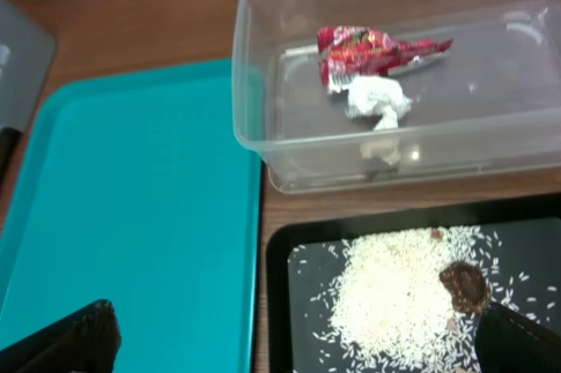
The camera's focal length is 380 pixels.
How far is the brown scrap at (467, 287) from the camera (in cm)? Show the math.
True size ~ 2.9 cm
Edges: (451, 295), (484, 279)
Size in pixels = sqrt((484 - 451)**2 + (295 - 279)**2) = 37 px
Depth = focal length * true size / size in pixels = 380 * 2.9 / 37 = 29.8 cm
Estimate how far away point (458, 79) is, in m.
0.385
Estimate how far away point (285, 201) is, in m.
0.381
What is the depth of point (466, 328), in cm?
30.3
